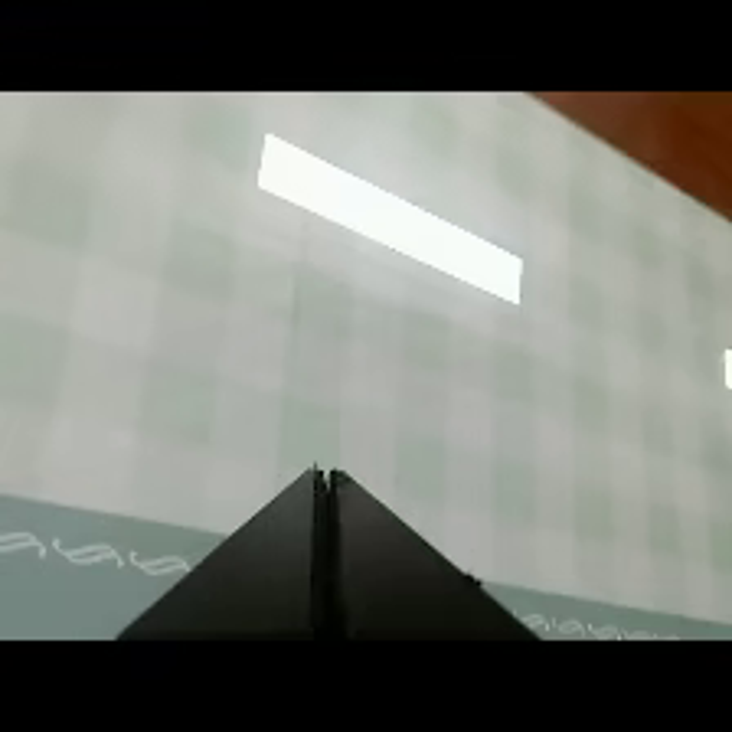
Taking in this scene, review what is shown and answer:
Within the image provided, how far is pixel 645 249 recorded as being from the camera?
2.214 feet

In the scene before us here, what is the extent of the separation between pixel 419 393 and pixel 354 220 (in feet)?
0.380

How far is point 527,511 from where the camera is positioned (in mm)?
507

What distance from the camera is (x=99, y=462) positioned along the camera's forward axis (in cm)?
35.9

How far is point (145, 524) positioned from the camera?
0.364 m

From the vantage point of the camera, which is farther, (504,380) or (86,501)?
(504,380)

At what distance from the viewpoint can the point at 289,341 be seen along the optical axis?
1.436 ft

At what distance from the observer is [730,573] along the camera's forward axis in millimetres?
614

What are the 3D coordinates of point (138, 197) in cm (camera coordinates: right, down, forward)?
(-10.6, -9.5, 41.0)

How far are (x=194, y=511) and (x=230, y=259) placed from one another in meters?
0.140

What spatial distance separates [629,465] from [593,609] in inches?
4.67

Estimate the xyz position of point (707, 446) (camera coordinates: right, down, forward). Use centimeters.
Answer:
(30.1, 5.6, 64.6)

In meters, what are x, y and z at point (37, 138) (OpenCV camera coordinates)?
(-0.149, -0.118, 0.386)

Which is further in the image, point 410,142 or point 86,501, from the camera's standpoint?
point 410,142

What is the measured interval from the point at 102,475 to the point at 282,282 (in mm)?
152

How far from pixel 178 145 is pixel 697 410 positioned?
18.54 inches

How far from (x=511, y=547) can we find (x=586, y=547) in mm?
71

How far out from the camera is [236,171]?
45.0 cm

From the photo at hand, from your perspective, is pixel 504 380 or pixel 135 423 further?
pixel 504 380

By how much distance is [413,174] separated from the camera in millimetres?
533

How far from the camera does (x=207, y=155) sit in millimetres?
442
